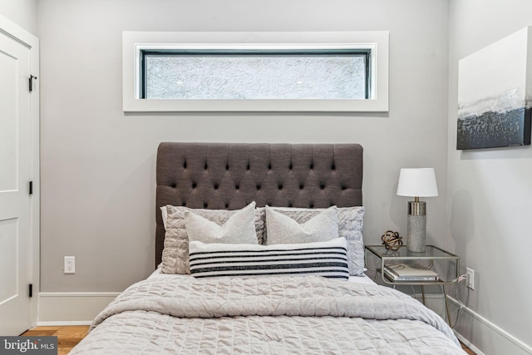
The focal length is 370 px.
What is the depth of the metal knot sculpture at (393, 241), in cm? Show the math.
Edge pixels: (381, 240), (402, 240)
Actual span ≈ 15.5 cm
Apparent span = 402 − 381 = 21 px
Distance from the camera = focal length × actual span / apparent span = 370 × 15.5 / 21 = 273.1 cm
